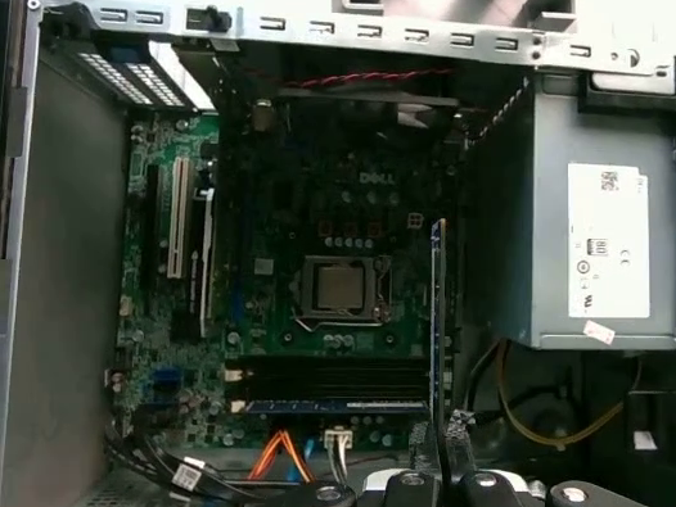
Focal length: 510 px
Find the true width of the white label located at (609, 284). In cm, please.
About 4 centimetres, judging by the image.

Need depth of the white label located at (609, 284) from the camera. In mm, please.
Maybe 257 millimetres.

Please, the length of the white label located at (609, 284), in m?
Roughly 0.08 metres at its longest.

